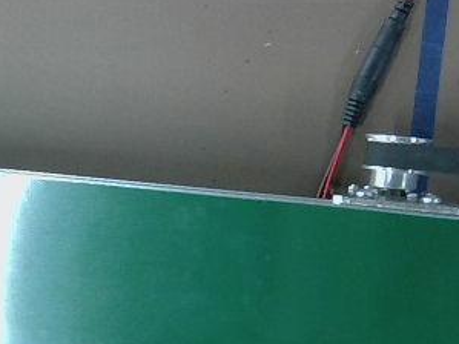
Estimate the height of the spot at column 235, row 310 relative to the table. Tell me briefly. Measured up from the table, the spot at column 235, row 310 is at 6.9 cm.
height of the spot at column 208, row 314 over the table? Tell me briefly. Measured up from the table, the spot at column 208, row 314 is at 6.9 cm.
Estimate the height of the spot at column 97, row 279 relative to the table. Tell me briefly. Relative to the table, the height of the spot at column 97, row 279 is 6.8 cm.
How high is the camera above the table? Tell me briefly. The camera is 33.6 cm above the table.
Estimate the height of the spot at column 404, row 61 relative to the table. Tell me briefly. Measured up from the table, the spot at column 404, row 61 is at 0.0 cm.
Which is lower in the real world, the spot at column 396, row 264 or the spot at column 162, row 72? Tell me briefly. The one that's lower is the spot at column 162, row 72.
